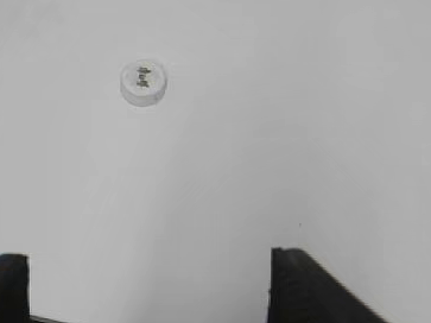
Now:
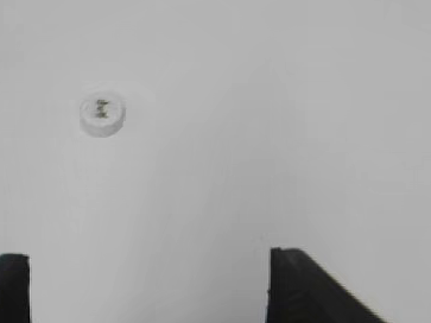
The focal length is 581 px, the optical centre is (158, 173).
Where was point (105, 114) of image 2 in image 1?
[146, 83]
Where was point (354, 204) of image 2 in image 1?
[399, 197]
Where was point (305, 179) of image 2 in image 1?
[349, 167]
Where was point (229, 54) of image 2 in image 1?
[280, 27]
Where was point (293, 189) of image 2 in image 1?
[336, 176]
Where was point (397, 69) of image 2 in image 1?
out of view
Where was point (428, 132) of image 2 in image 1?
out of view
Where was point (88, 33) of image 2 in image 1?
out of view
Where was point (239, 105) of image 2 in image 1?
[286, 82]
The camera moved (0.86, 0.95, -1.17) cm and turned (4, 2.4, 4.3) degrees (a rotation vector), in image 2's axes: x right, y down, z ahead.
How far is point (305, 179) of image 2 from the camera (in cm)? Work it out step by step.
Same point in image 1: (349, 167)
Lens distortion: small
With the camera's turn undone = (349, 167) rotated by (-4, -2.4, -4.3) degrees = (323, 194)
Shift in x = 323 − 305 = 18 px
Pixels from centre = 323 − 158 = 165 px
Depth = (focal length × move right − pixels from centre × move ahead) ÷ shift = (581 × 0.86 − 165 × (-1.17)) ÷ 18 = (499.66 − (-193.05)) ÷ 18 = 692.71 ÷ 18 = 38.5 cm
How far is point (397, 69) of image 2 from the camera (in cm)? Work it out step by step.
Same point in image 1: out of view, so can't triangulate
Depth ≈ 44.0 cm
